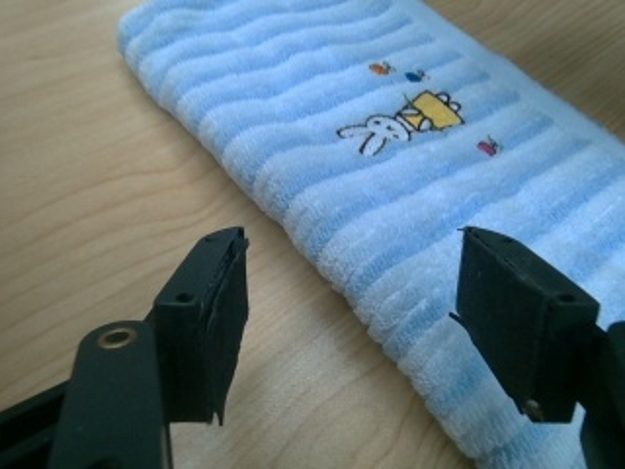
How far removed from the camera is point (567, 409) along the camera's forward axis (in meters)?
0.07

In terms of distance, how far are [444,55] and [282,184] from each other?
0.12 meters

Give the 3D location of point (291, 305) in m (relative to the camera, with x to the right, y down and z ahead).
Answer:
(-0.007, 0.024, 0.142)

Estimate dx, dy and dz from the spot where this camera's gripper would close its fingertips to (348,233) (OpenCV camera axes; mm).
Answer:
(3, -8, 19)

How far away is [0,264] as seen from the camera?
14.5cm

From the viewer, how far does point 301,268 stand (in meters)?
0.15

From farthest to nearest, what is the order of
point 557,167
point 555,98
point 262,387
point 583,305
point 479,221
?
1. point 555,98
2. point 557,167
3. point 479,221
4. point 262,387
5. point 583,305

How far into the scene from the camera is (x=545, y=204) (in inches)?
6.19

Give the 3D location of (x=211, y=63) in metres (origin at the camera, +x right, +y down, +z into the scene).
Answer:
(-0.044, -0.074, 0.182)

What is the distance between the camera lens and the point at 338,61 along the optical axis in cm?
19.3

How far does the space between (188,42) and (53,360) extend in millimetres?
143

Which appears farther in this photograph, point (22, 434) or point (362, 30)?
point (362, 30)

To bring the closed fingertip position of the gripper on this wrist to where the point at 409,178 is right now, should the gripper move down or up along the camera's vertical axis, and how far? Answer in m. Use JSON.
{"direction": "up", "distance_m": 0.028}

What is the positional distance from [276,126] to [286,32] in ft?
0.24

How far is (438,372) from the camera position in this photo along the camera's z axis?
0.12m

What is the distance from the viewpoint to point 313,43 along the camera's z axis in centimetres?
20.0

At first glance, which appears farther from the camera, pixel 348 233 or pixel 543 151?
pixel 543 151

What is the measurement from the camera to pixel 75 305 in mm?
138

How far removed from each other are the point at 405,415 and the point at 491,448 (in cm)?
3.2

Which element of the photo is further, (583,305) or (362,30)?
(362,30)

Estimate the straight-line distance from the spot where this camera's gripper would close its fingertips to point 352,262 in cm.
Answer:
1.6

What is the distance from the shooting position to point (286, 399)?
4.91 inches

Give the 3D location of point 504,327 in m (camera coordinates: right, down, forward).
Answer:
(0.037, 0.018, 0.081)

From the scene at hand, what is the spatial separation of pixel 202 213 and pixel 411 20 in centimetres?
15.1

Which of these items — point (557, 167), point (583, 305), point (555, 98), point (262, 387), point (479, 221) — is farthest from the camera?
point (555, 98)

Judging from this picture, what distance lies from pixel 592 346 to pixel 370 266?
6.7 centimetres

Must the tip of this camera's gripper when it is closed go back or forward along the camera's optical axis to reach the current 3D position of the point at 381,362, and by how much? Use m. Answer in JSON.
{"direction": "forward", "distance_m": 0.019}
